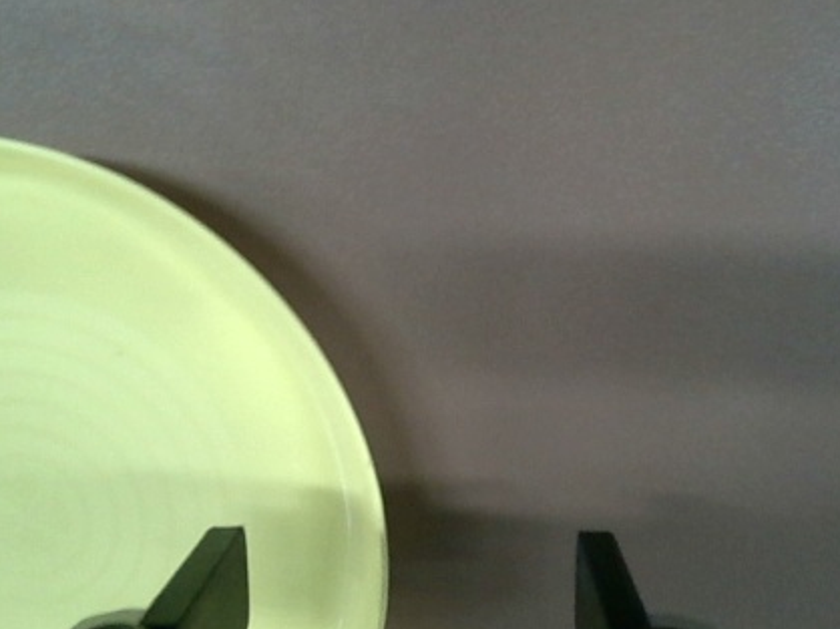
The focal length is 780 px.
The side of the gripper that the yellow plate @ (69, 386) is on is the left.
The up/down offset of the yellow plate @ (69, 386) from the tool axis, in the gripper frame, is 1.3 inches up.
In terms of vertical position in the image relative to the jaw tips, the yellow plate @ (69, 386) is further up.
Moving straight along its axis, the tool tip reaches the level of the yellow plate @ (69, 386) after 0.8 inches.
